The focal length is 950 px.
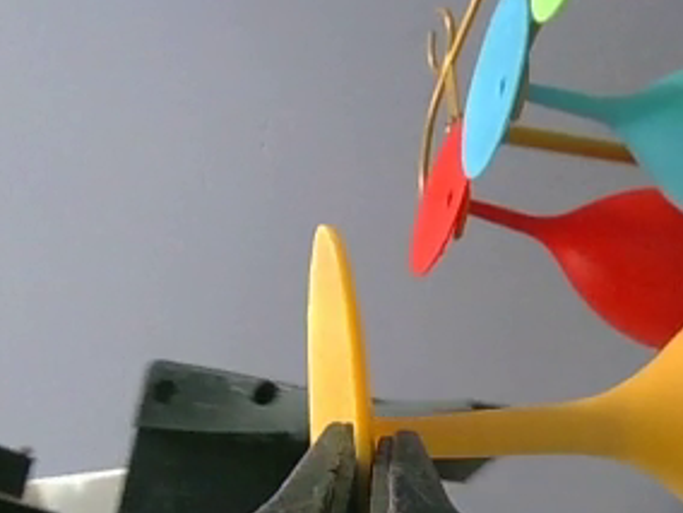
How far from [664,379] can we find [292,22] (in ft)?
2.040

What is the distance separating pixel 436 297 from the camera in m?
0.760

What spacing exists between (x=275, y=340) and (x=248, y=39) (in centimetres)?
23.2

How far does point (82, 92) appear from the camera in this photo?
2.418 ft

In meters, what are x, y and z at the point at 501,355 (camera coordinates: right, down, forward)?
(0.131, 0.081, 0.765)

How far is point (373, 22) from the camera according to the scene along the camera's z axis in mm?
752

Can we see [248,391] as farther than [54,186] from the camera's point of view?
No

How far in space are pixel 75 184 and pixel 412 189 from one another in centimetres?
25.8

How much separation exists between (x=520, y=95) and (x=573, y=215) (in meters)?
0.111

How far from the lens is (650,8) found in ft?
2.528

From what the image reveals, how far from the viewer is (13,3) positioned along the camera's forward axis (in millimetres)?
732

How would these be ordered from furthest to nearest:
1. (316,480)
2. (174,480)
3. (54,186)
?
1. (54,186)
2. (174,480)
3. (316,480)

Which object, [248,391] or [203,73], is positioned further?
[203,73]

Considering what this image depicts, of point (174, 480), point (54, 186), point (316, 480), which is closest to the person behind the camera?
point (316, 480)

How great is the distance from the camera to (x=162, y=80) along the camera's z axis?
0.741m

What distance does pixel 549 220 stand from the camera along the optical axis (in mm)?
433

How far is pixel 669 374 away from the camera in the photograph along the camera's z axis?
0.546ft

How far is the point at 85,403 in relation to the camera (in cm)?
74.2

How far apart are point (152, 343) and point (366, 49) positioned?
28.2 cm

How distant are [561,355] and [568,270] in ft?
1.144

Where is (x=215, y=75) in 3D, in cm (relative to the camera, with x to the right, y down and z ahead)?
(-9.5, -13.6, 74.4)

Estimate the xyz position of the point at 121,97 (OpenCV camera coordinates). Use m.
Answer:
(-0.165, -0.119, 0.739)

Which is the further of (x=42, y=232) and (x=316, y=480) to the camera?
(x=42, y=232)
